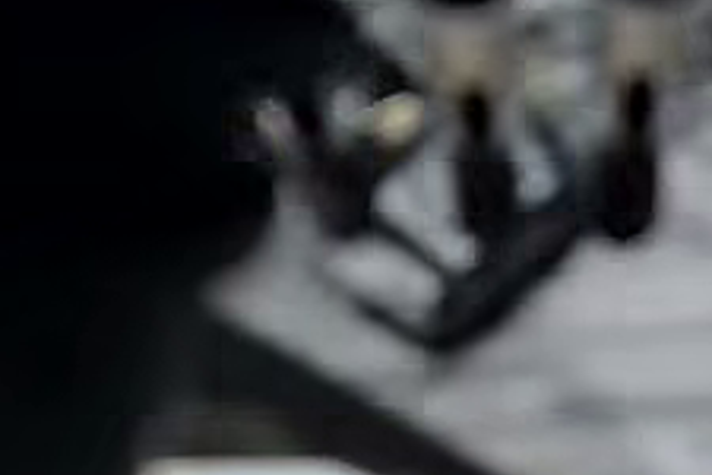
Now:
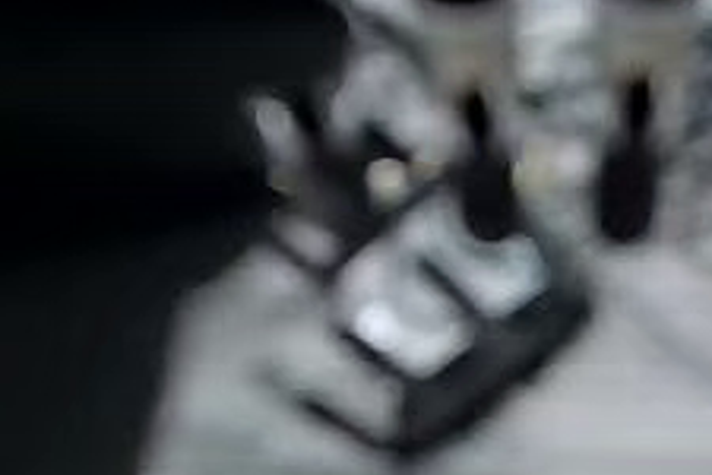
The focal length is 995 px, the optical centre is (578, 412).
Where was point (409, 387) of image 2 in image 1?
[448, 283]
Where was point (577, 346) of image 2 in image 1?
[592, 238]
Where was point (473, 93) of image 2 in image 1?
on the gripper
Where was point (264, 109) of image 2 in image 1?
on the gripper
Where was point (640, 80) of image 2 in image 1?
on the gripper
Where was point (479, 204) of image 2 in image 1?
on the gripper
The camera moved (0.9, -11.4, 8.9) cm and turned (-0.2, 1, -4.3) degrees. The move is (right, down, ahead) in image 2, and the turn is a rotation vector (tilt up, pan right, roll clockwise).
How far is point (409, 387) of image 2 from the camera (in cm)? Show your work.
Same point in image 1: (448, 283)
Lens distortion: small
Without the rotation = (448, 283) rotated by (0.2, -1, 4.3) degrees = (440, 269)
Parallax in y = 269 - 387 = -118 px
Pixels from centre = 269 - 412 = -143 px
Depth = (focal length * move down - pixels from centre * move ahead) / parallax = (995 * (-11.4) - (-143) * 8.9) / (-118) = (-11343 - (-1272.7)) / (-118) = -10070.3 / (-118) = 85.3 cm
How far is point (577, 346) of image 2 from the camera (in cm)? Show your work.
Same point in image 1: (592, 238)
Lens distortion: small
Without the rotation = (592, 238) rotated by (0.2, -1, 4.3) degrees = (588, 235)
Parallax in y = 235 - 346 = -111 px
Pixels from centre = 235 - 412 = -177 px
Depth = (focal length * move down - pixels from centre * move ahead) / parallax = (995 * (-11.4) - (-177) * 8.9) / (-111) = (-11343 - (-1575.3)) / (-111) = -9767.7 / (-111) = 88.0 cm
